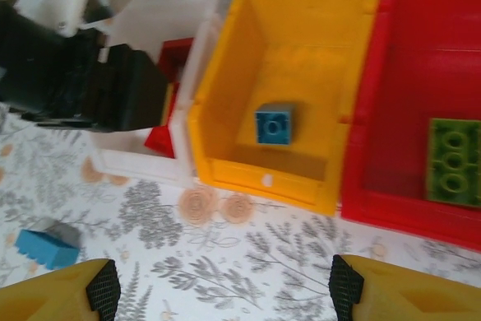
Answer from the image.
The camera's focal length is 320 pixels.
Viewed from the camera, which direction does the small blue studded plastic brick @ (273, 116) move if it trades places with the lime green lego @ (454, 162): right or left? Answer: Right
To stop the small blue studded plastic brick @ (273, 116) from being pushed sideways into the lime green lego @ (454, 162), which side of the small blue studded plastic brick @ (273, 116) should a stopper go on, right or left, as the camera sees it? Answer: Right
